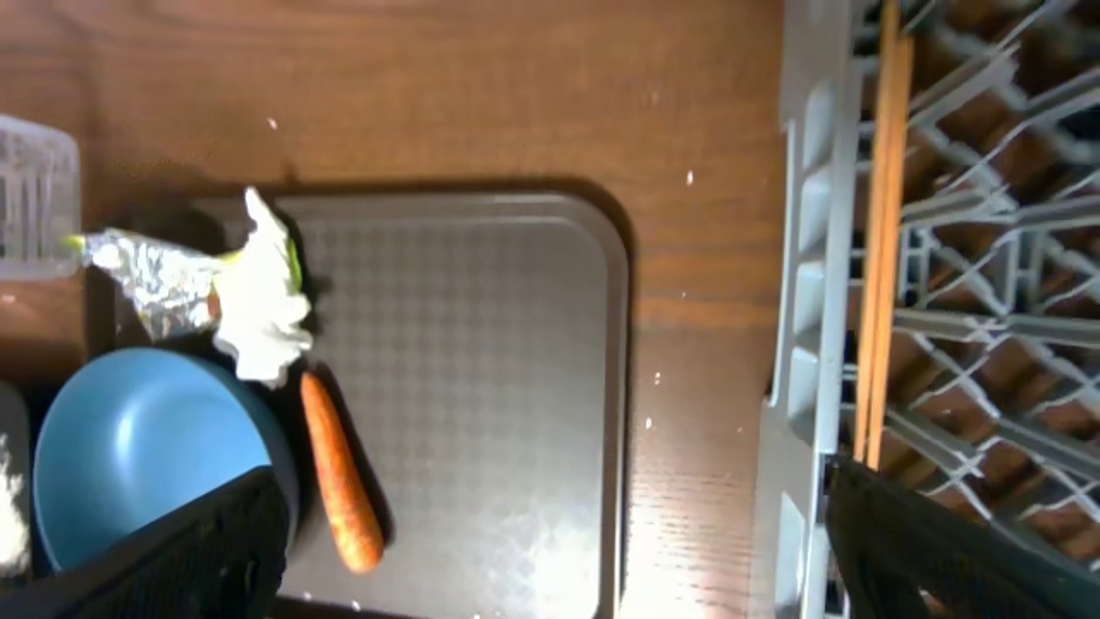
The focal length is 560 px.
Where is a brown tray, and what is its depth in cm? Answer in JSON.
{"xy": [464, 379], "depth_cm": 36.5}
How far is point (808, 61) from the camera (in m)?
0.26
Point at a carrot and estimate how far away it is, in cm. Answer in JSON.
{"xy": [336, 473], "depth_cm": 36.5}
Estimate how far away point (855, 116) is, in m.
0.22
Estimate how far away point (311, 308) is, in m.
0.39
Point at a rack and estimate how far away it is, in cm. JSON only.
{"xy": [996, 258], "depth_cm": 28.2}
